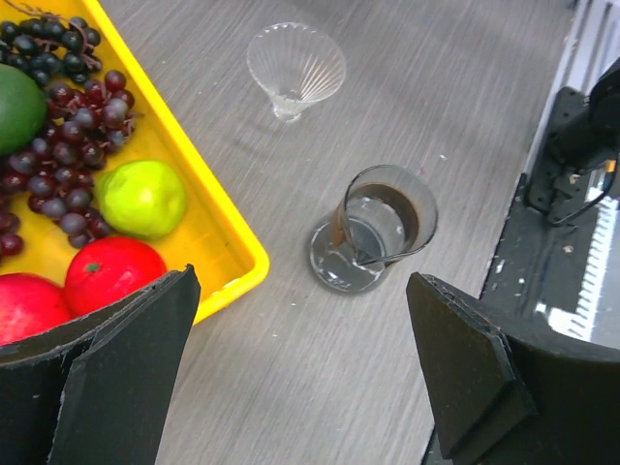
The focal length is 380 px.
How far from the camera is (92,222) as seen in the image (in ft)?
1.104

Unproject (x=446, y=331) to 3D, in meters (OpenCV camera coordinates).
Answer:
(0.040, 0.029, 0.112)

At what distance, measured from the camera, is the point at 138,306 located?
0.105 metres

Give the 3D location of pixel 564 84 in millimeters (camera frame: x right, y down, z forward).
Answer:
(352, -208, 523)

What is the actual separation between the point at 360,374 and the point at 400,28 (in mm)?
440

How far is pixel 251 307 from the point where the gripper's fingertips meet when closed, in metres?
0.229

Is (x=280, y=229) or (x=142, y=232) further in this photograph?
(x=280, y=229)

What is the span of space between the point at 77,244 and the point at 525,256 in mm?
465

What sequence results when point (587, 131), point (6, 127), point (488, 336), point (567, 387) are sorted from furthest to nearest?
point (587, 131) > point (6, 127) > point (488, 336) > point (567, 387)

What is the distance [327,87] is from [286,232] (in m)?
0.155

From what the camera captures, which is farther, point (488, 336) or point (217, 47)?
point (217, 47)

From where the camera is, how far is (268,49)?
1.260 feet

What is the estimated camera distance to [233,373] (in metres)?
0.346

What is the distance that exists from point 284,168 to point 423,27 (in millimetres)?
295

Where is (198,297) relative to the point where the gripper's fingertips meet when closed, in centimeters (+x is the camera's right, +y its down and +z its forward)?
(-4.5, 0.9, 1.2)

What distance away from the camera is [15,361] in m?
0.065

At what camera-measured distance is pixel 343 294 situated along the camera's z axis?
38.4 centimetres

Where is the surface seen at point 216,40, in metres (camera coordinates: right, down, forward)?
(-0.113, -0.233, 0.453)

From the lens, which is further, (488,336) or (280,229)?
(280,229)

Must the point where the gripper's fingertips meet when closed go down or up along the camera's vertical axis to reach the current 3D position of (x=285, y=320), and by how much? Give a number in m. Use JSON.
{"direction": "down", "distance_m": 0.064}

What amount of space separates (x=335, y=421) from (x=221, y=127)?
323 millimetres

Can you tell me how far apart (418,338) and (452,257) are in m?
0.301

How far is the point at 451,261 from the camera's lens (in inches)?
16.32

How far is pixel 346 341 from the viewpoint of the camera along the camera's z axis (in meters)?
0.370

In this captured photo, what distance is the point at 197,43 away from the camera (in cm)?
44.7

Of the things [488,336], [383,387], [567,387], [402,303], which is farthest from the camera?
[402,303]

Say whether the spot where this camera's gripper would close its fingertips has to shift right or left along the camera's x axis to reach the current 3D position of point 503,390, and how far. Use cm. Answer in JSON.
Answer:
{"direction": "right", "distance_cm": 4.4}
